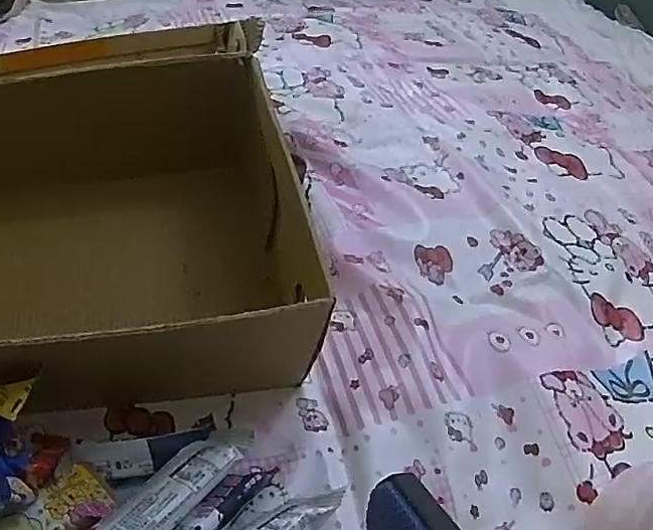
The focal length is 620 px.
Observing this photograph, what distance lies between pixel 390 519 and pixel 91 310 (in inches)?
11.78

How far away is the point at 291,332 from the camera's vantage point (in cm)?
29.8

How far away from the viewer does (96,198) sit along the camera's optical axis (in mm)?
412

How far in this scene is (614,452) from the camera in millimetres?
314

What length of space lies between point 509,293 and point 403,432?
136 millimetres

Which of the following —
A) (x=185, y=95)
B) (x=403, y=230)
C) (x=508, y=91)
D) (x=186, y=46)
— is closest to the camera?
(x=185, y=95)

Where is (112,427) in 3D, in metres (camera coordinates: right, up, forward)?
(-0.117, -0.091, 0.321)

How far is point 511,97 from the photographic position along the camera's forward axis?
66.8cm

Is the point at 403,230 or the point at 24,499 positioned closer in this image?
the point at 24,499

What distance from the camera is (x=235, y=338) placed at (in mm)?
287

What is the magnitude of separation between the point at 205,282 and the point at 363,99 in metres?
0.323

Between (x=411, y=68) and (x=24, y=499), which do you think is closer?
(x=24, y=499)

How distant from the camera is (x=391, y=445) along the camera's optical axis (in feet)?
1.053

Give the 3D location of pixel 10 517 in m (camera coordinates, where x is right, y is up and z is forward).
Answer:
(-0.140, -0.118, 0.241)

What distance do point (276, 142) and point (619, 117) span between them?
51.6cm

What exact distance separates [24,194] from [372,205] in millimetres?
259

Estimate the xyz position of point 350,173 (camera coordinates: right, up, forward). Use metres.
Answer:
(0.022, 0.074, 0.506)

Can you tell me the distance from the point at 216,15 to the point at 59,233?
1.853ft

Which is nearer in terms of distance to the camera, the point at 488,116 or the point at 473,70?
the point at 488,116

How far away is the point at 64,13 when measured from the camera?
891mm

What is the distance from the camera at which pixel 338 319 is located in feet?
1.301

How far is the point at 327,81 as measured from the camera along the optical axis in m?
0.653

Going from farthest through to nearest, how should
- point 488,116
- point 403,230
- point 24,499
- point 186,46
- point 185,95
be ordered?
point 488,116, point 186,46, point 403,230, point 185,95, point 24,499
